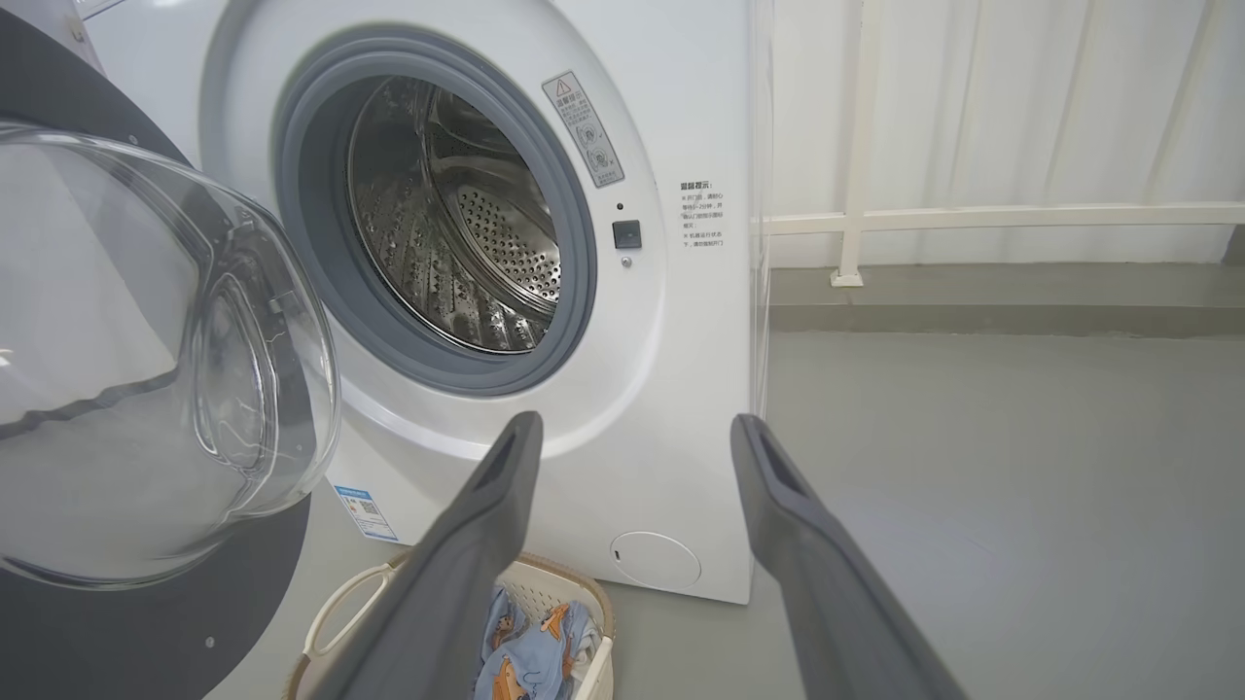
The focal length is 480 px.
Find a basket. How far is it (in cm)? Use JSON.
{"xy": [542, 584], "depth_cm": 50.0}
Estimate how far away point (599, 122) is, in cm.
33.2
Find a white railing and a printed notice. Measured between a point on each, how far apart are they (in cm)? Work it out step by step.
White railing: pixel (1148, 212), depth: about 84.1 cm
Printed notice: pixel (564, 90), depth: about 32.9 cm
Gap in the image plane: about 102.6 cm
Depth gap = 84.1 - 32.9 = 51.2 cm
Straight-line distance = sqrt(gap in the image plane^2 + depth gap^2) = sqrt(102.6^2 + 51.2^2) = 114.7 cm
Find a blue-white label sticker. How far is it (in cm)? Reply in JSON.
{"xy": [356, 499], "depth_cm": 65.7}
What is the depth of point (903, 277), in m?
1.07
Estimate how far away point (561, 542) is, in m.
0.57
